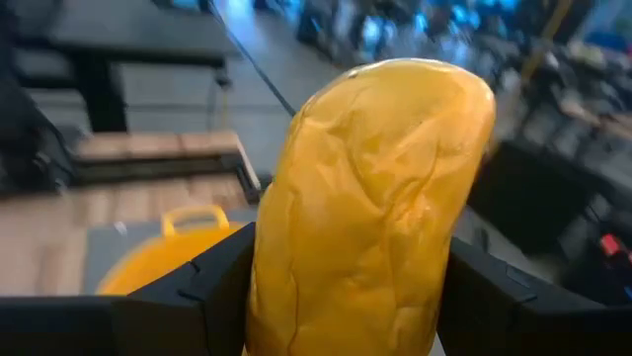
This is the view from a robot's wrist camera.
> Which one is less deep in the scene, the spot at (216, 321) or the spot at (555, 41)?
The spot at (216, 321).
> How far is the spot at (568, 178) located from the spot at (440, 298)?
Approximately 2.21 m.
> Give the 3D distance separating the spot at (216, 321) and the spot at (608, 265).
Approximately 2.29 m.
